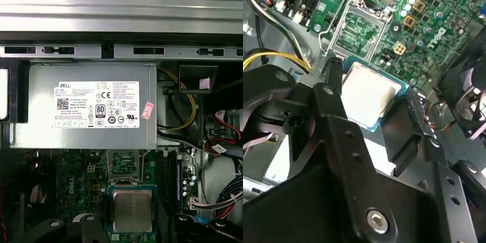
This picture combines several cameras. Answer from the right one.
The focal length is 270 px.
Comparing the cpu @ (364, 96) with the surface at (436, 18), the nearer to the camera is the cpu @ (364, 96).
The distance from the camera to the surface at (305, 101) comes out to 4.3 inches.
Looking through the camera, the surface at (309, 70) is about 11.9 inches away.
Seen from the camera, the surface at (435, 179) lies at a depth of 3.7 inches.
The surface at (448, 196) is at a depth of 3.4 inches.
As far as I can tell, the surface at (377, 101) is 6.0 inches from the camera.
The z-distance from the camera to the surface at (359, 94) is 5.9 inches.
